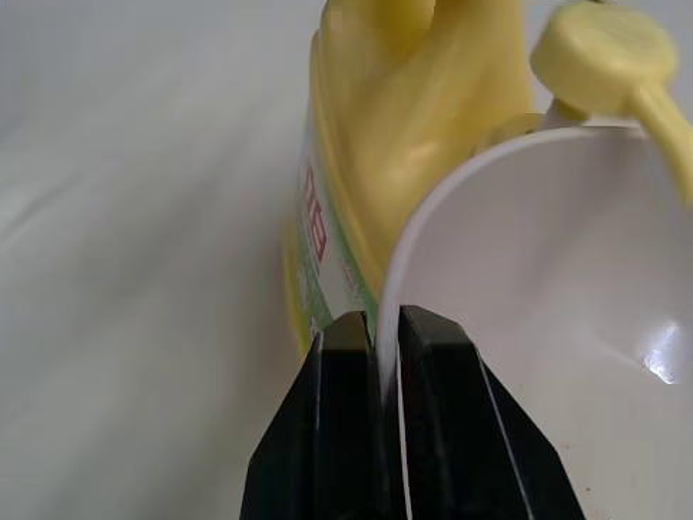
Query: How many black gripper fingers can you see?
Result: There are two black gripper fingers.
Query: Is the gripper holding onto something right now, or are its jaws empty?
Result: The jaws are closed on the rim of a white bowl-like object.
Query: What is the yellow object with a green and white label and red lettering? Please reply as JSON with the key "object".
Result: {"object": "plastic bottle"}
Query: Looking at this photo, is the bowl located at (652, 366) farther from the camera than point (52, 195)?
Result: no
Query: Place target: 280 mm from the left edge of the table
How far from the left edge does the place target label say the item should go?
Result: The label says it should go 280 mm from the left edge of the table.
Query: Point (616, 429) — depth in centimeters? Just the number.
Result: 14.1
